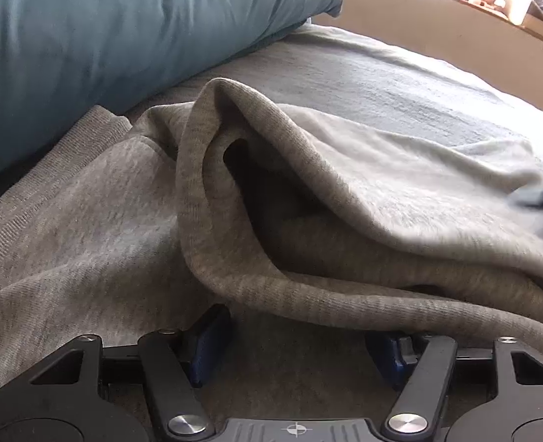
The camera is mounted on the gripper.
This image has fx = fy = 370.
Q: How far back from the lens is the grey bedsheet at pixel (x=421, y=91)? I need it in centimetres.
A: 42.3cm
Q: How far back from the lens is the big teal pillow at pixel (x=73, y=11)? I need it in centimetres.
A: 16.9cm
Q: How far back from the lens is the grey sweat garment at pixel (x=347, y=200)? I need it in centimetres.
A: 10.5cm
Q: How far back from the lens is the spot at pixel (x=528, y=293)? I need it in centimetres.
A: 11.4cm
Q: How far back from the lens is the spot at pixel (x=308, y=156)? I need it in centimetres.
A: 10.5cm
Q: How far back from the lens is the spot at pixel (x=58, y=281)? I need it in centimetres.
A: 12.9cm
